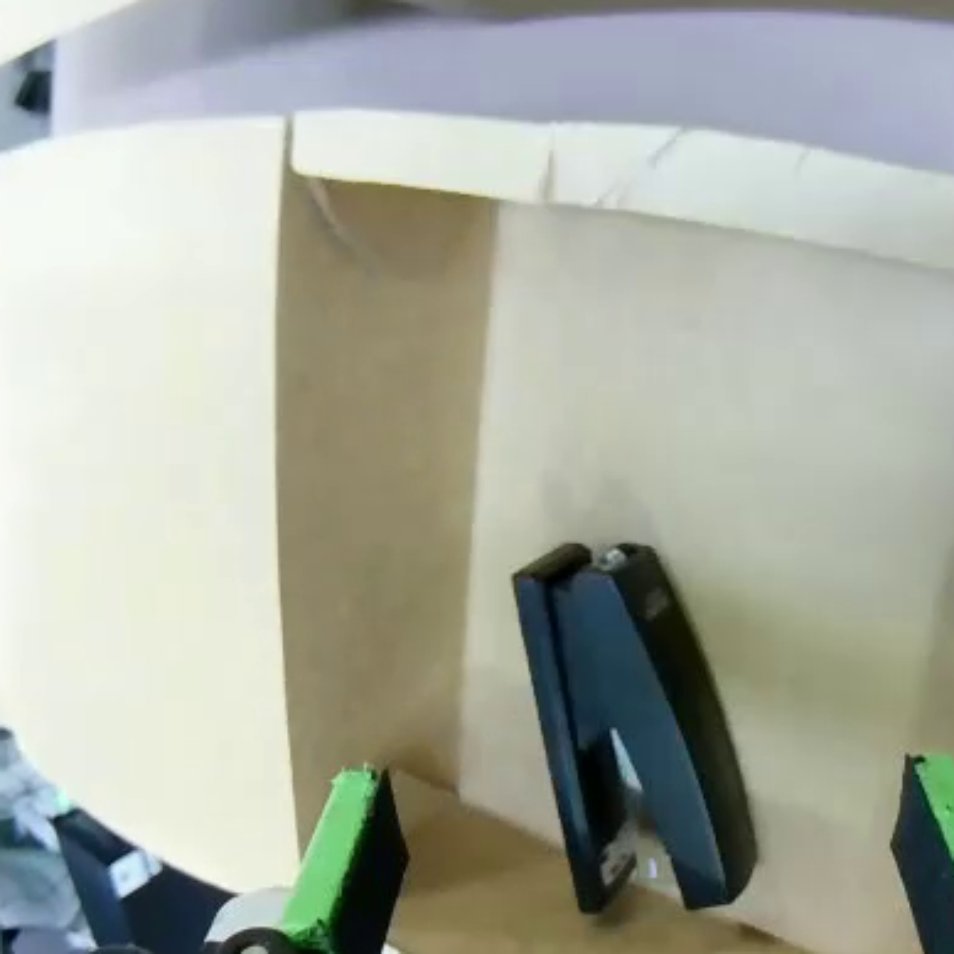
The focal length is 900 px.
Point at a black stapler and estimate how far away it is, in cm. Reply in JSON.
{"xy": [635, 729], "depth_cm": 25.9}
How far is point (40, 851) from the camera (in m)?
1.87
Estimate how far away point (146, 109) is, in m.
0.32
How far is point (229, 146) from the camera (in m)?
0.19
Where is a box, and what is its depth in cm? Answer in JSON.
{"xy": [109, 446], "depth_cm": 23.5}
